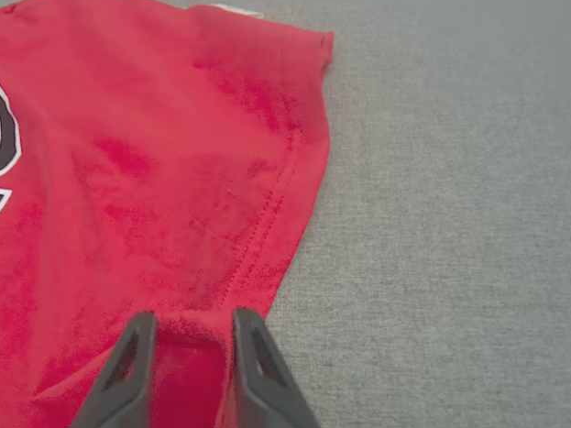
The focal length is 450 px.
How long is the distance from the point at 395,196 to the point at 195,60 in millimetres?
110

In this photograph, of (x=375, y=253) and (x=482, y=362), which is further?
(x=375, y=253)

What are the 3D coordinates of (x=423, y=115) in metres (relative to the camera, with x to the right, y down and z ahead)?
(0.061, -0.044, 0.232)

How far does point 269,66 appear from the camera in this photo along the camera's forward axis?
0.212 m

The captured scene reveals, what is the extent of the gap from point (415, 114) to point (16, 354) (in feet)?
0.648

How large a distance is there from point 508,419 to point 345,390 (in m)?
0.051

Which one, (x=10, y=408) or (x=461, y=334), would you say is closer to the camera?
(x=10, y=408)

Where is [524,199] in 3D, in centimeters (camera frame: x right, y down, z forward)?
(9.4, -0.5, 20.7)

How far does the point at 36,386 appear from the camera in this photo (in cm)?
12.2

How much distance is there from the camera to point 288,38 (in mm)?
217

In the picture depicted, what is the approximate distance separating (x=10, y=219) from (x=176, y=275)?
0.067 m

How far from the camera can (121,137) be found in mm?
182

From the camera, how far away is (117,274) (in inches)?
5.80

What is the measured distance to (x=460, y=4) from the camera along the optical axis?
11.64 inches

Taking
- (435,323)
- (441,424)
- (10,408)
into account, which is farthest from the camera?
(435,323)

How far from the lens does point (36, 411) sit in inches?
4.65

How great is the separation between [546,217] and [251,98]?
0.128 metres

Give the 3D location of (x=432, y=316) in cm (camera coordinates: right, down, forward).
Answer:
(5.1, 3.7, 16.9)

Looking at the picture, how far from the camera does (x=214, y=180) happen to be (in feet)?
0.579

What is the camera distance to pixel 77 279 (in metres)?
0.140

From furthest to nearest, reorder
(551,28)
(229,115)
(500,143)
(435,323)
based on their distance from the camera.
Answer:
(551,28) > (500,143) > (229,115) > (435,323)
